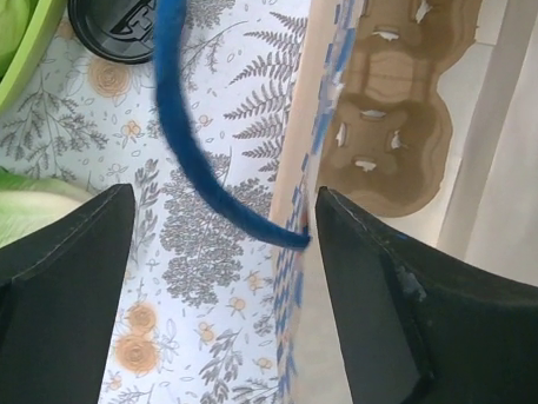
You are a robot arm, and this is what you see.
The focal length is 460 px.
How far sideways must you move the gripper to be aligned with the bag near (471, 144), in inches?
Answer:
8.1 inches right, approximately.
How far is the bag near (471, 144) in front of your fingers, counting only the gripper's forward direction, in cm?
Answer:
16.7 centimetres along the approach axis.
